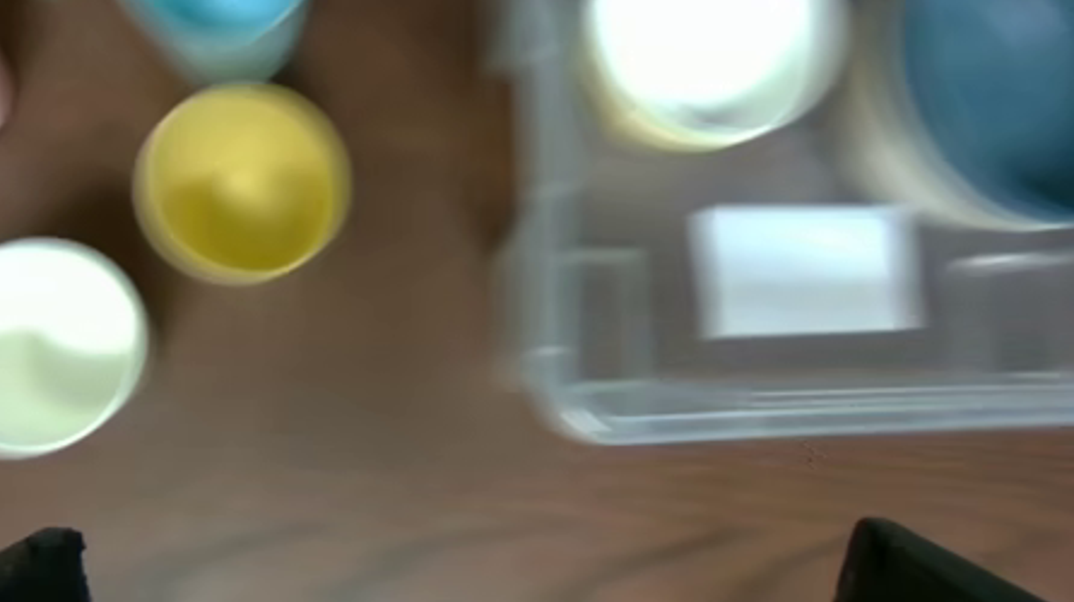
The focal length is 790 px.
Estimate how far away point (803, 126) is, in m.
0.44
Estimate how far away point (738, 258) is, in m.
0.42
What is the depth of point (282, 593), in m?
0.37
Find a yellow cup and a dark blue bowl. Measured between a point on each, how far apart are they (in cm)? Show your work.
Yellow cup: pixel (242, 186), depth: about 38.0 cm
Dark blue bowl: pixel (1039, 22), depth: about 43.0 cm
Difference in the image plane: about 44.0 cm
Depth difference = 43.0 - 38.0 = 5.0 cm
Straight-line distance = sqrt(difference in the image plane^2 + depth difference^2) = sqrt(44.0^2 + 5.0^2) = 44.3 cm
